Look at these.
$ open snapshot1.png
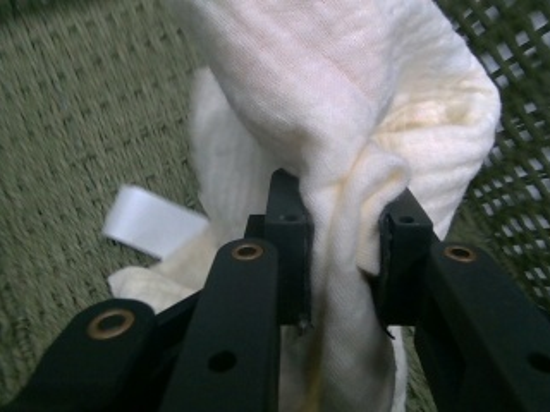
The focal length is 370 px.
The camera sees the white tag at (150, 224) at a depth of 0.211 meters.
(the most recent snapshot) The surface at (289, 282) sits 0.086 meters from the camera.
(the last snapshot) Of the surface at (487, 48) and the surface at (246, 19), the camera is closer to the surface at (246, 19).
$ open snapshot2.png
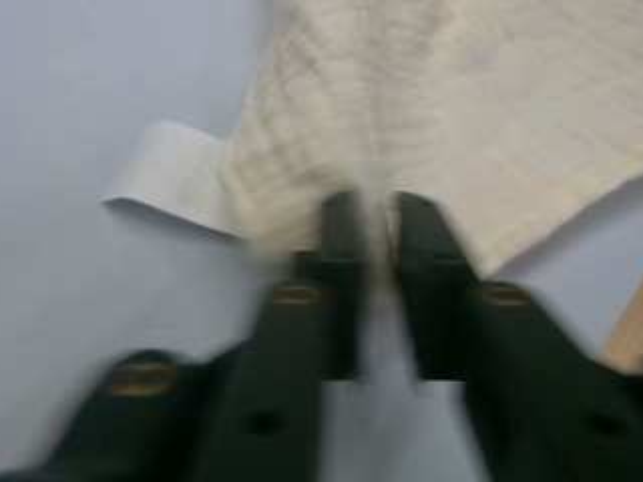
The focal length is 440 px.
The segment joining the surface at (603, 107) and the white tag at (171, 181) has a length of 0.161 meters.
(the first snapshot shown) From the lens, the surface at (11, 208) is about 0.213 meters away.
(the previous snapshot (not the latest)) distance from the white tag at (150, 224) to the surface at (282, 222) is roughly 0.146 meters
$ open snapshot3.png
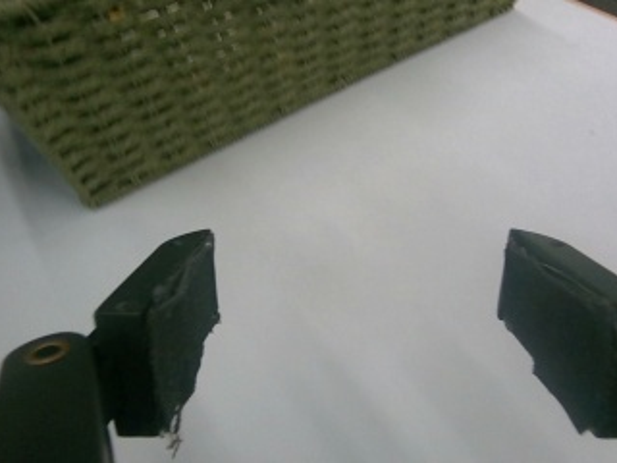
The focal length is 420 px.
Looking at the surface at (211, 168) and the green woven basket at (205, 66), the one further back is the surface at (211, 168).
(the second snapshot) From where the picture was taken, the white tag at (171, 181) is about 0.142 meters away.
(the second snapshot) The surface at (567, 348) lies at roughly 0.061 meters from the camera.
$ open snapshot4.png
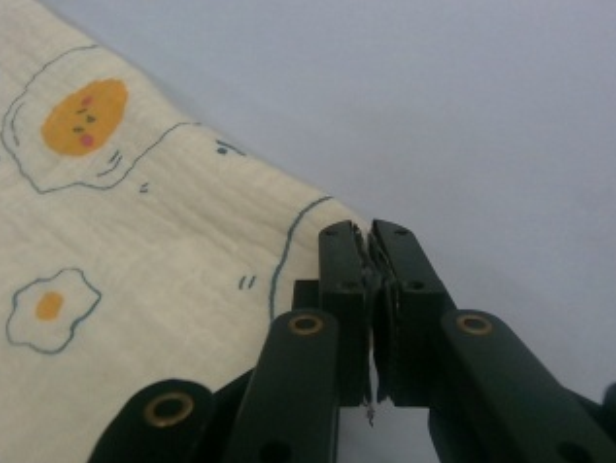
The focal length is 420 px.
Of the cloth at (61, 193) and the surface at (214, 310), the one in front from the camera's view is the surface at (214, 310).
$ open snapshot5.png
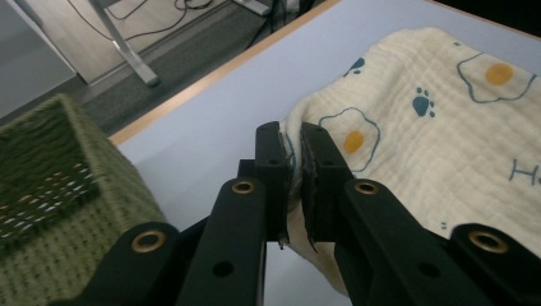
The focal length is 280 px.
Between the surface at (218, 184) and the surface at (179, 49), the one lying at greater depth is the surface at (179, 49).
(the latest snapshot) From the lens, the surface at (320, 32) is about 0.419 meters away.
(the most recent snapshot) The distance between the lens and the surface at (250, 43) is 1.452 meters.
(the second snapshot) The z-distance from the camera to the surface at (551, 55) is 0.170 meters.
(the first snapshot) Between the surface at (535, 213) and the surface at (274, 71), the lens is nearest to the surface at (274, 71).
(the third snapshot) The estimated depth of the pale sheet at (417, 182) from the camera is 0.256 meters.
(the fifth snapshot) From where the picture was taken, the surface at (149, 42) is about 1.571 meters away.
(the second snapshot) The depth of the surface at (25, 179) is 0.136 meters.
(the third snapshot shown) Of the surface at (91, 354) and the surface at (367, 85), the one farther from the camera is the surface at (367, 85).
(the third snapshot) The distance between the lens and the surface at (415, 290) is 0.215 meters.
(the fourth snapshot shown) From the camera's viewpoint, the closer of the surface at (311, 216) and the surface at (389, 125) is the surface at (311, 216).
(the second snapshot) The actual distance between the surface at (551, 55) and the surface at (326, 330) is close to 0.162 meters.
